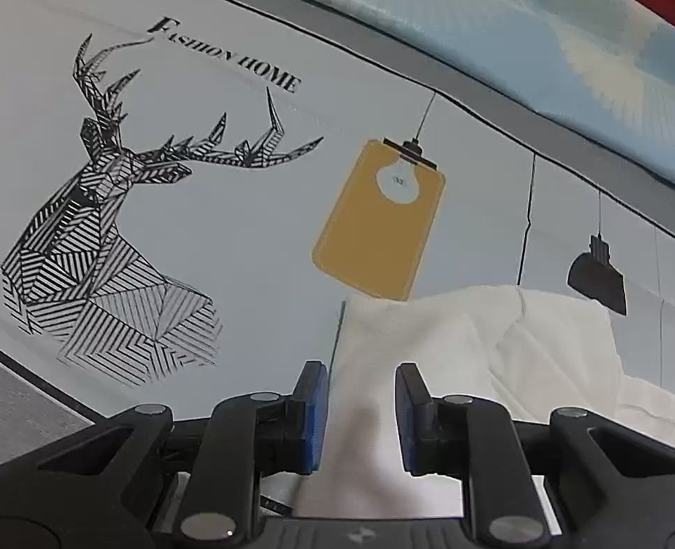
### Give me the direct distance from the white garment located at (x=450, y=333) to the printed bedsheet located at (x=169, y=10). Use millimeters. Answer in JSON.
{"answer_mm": 325}

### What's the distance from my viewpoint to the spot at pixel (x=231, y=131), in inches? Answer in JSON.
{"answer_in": 12.7}

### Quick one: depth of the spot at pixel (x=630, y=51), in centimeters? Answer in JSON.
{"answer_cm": 51.0}

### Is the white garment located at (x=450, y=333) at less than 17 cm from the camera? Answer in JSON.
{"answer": false}

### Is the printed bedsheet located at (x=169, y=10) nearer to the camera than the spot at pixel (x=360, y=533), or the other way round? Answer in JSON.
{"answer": "spot at pixel (x=360, y=533)"}

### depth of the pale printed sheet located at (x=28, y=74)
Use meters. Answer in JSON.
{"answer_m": 0.298}

